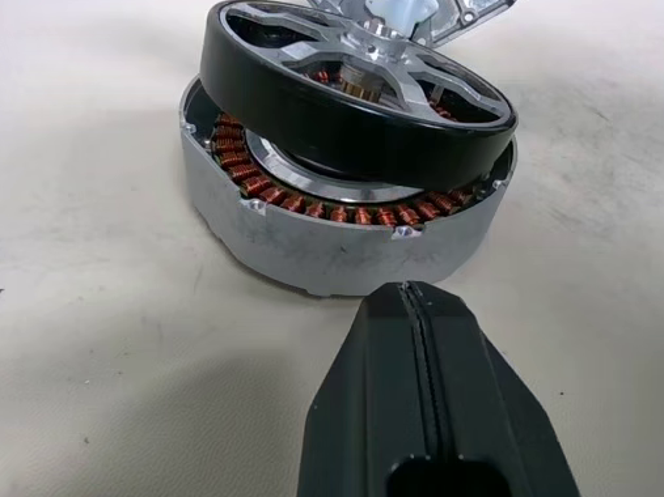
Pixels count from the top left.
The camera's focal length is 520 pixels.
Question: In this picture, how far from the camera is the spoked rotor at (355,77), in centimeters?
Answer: About 13.0 cm.

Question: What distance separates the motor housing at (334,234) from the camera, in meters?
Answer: That's 0.113 m.

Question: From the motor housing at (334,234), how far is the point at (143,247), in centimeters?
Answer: It comes to 5.5 cm.

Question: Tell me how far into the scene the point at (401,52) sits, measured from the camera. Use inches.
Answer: About 5.3 in.

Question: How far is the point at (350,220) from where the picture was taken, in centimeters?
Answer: Somewhere near 12.1 cm.

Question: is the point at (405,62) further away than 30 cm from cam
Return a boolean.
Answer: False

